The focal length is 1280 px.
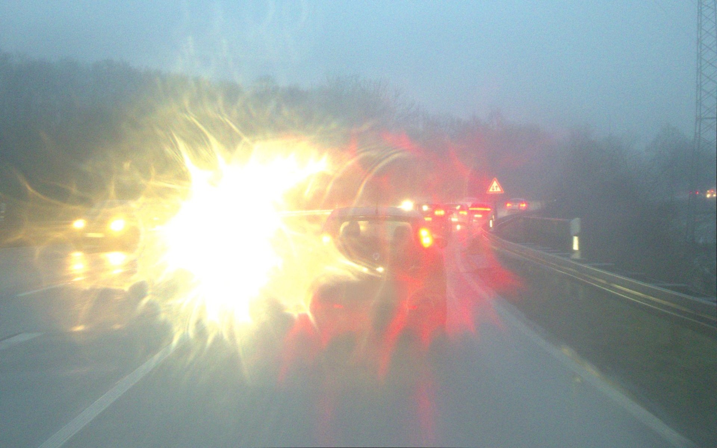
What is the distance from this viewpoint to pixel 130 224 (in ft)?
126

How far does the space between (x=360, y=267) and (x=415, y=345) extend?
101 cm

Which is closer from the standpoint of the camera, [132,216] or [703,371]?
[703,371]

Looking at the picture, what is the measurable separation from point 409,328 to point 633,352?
2.45m

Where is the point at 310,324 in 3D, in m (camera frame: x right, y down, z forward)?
(-0.49, 1.11, 13.63)

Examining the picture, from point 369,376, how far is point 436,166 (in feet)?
155

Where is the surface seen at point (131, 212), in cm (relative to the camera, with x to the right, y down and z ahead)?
(-673, -22, 3831)

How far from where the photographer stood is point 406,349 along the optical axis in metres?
13.6

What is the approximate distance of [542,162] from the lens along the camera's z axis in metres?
60.1

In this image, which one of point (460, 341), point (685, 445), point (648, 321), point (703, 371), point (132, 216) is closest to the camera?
point (685, 445)

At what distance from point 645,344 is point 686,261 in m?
26.7

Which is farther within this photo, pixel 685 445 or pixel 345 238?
pixel 345 238

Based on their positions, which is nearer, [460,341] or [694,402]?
[694,402]

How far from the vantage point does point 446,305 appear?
44.6ft

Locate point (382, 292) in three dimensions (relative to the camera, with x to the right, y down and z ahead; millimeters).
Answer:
(280, 772, 13668)

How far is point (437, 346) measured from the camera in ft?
44.6

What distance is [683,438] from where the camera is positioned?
8.31 meters

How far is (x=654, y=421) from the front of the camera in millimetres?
8891

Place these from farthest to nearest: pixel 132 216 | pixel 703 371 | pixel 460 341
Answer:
pixel 132 216 → pixel 460 341 → pixel 703 371

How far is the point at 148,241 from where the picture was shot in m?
38.5

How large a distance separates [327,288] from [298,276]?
13.1 inches

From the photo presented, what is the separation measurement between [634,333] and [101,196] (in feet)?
109

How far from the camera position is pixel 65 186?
4282 cm
